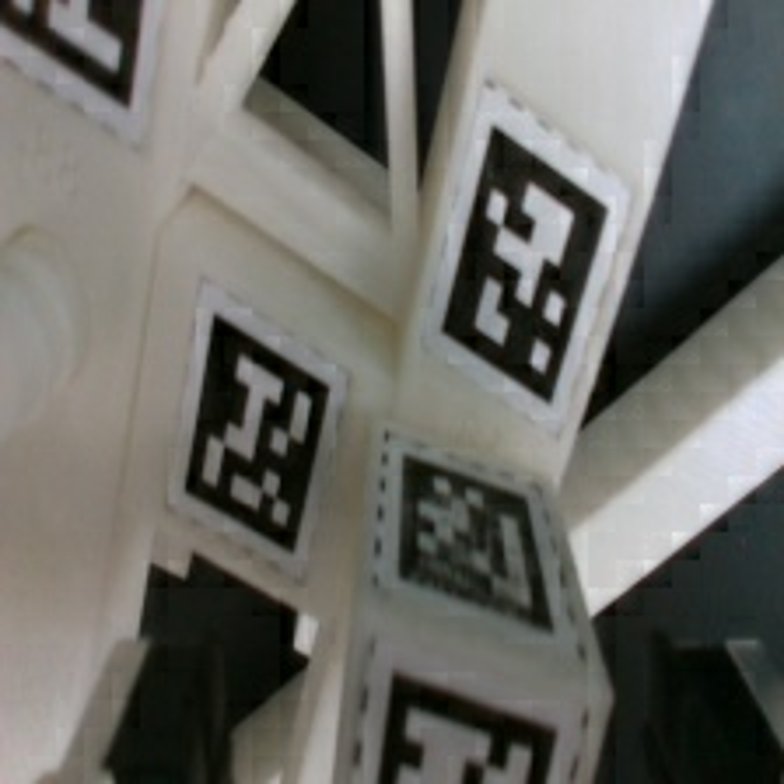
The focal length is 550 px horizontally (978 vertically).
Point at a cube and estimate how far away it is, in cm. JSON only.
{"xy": [474, 656], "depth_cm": 6.8}
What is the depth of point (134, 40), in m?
0.084
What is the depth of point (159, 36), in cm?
8.4
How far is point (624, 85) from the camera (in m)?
0.086
